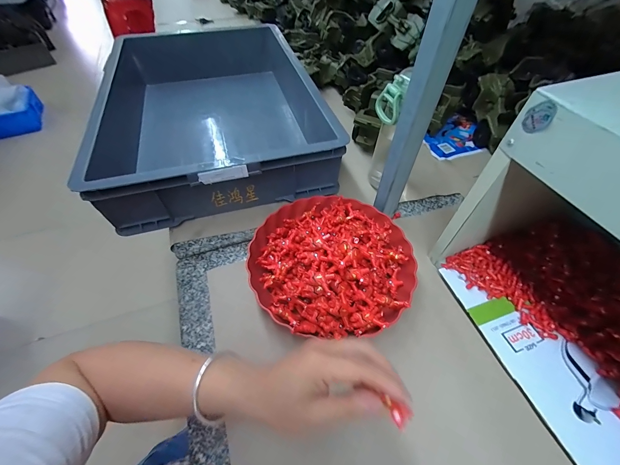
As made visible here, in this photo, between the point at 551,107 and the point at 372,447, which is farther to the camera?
the point at 372,447

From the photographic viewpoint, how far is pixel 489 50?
69.9 cm

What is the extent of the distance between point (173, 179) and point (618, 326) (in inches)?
26.52

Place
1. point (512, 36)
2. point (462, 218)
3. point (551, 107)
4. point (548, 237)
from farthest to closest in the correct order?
point (512, 36), point (548, 237), point (462, 218), point (551, 107)

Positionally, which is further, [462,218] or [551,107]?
[462,218]

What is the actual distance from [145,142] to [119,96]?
0.415ft

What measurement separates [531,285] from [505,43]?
2.059 ft

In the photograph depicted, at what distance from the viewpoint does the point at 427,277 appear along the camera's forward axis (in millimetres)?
449

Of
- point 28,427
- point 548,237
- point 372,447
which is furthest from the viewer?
point 548,237

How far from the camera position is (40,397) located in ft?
0.74

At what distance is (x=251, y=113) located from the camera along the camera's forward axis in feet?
2.60

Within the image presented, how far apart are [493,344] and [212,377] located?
35.8 cm

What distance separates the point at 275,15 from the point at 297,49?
0.47 m

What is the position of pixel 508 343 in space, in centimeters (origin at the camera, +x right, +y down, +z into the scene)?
(26.8, 15.0, 37.4)

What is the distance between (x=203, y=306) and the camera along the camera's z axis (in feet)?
1.35

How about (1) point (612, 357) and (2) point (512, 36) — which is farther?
(2) point (512, 36)

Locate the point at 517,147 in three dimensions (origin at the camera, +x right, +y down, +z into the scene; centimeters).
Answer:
(21.1, -8.6, 28.1)

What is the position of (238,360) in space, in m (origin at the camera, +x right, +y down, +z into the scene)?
(-0.073, 0.131, 0.283)

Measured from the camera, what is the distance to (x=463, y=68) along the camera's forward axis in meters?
0.71

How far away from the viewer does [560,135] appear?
243 mm

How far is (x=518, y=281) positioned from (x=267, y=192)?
17.03 inches

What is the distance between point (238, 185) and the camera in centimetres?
48.4

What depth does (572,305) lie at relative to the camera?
1.267 ft
